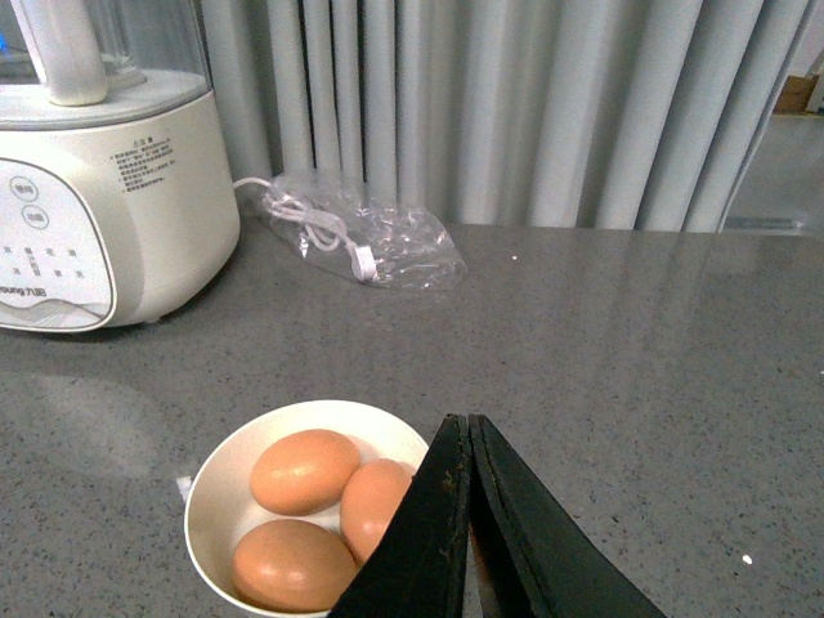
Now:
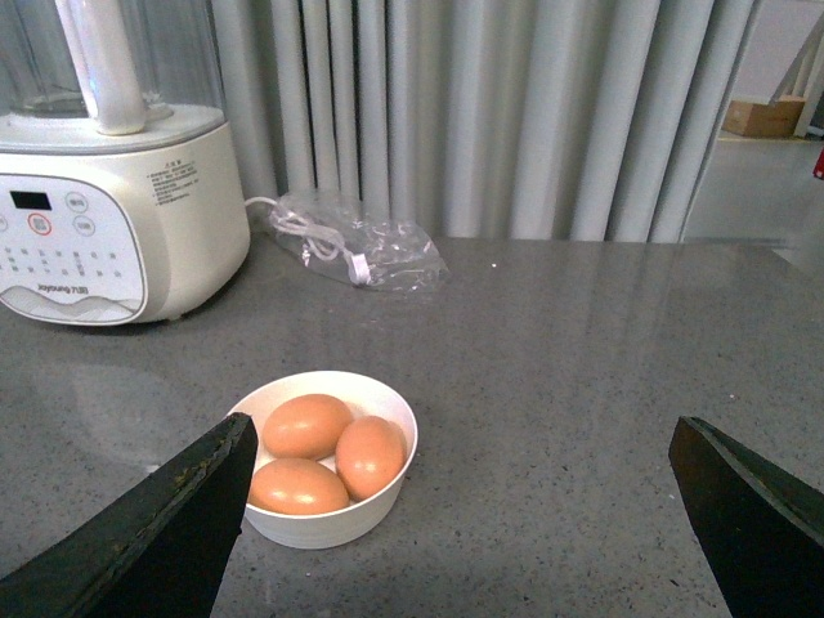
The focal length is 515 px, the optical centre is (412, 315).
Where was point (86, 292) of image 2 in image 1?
[44, 295]
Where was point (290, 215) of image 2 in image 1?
[286, 199]
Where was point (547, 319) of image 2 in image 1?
[579, 324]
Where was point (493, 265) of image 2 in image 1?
[514, 258]
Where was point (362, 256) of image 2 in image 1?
[367, 249]
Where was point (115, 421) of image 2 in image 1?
[75, 454]
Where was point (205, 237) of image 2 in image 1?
[185, 228]
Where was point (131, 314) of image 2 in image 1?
[99, 320]
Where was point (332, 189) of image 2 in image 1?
[333, 170]
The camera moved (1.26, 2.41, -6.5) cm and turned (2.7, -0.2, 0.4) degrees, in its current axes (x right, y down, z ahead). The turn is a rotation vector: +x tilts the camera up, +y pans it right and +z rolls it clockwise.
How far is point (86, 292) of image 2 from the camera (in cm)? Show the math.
Match in image 1: (44, 295)
Lens distortion: small
Without the rotation = (44, 295) rotated by (-2.7, 0.2, -0.4) degrees = (47, 322)
Shift in x = 47 - 86 = -39 px
Pixels from centre = 47 - 412 = -365 px
Depth = (focal length × move right - pixels from centre × move ahead) / shift = (515 × 1.26 - (-365) × (-6.5)) / (-39) = (648.9 - 2372.5) / (-39) = -1723.6 / (-39) = 44.2 cm
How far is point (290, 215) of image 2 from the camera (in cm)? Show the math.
Match in image 1: (286, 199)
Lens distortion: small
Without the rotation = (286, 199) rotated by (-2.7, 0.2, -0.4) degrees = (288, 225)
Shift in y = 225 - 215 = 10 px
Pixels from centre = 225 - 315 = -90 px
Depth = (focal length × move down - pixels from centre × move ahead) / shift = (515 × 2.41 - (-90) × (-6.5)) / 10 = (1241.15 - 585) / 10 = 656.15 / 10 = 65.6 cm
